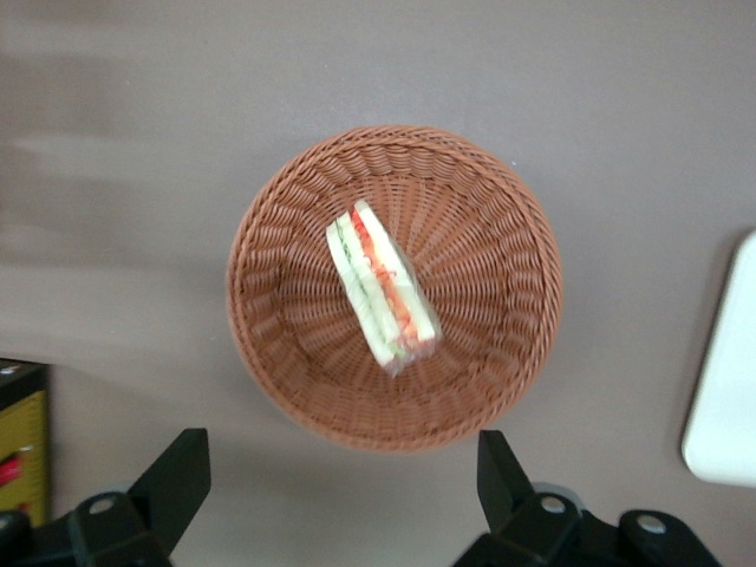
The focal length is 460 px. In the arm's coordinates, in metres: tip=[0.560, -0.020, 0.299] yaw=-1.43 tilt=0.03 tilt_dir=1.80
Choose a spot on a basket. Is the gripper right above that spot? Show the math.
Basket: pixel (284, 390)
Spot straight below the gripper: (370, 318)
Offset right in the image ≈ -0.085 m
Offset up in the image ≈ -0.085 m
Image right, in the arm's axes = (cos(yaw), sin(yaw)) = (cos(-1.43), sin(-1.43)) = (0.140, -0.990)
Image up, in the arm's axes = (-sin(yaw), cos(yaw)) = (0.990, 0.140)
Move = offset right * image right + offset up * image up = -0.085 * (0.140, -0.990) + (-0.085) * (0.990, 0.140) = (-0.096, 0.072) m
Goal = tip + move = (0.560, -0.020) + (-0.096, 0.072) = (0.464, 0.052) m
Distance to move = sqrt((-0.096)^2 + 0.072^2) = 0.120 m
Lined up (within 0.02 m)? 0.120 >= 0.02, so no
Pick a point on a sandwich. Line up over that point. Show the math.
Sandwich: pixel (380, 288)
Spot straight below the gripper: (370, 318)
Offset right in the image ≈ 0.008 m
Offset up in the image ≈ 0.020 m
Image right, in the arm's axes = (cos(yaw), sin(yaw)) = (cos(-1.43), sin(-1.43)) = (0.140, -0.990)
Image up, in the arm's axes = (-sin(yaw), cos(yaw)) = (0.990, 0.140)
Move = offset right * image right + offset up * image up = 0.008 * (0.140, -0.990) + 0.020 * (0.990, 0.140) = (0.021, -0.005) m
Goal = tip + move = (0.560, -0.020) + (0.021, -0.005) = (0.581, -0.025) m
Distance to move = sqrt(0.021^2 + (-0.005)^2) = 0.022 m
Lined up before the move (within 0.02 m)? 0.022 >= 0.02, so no
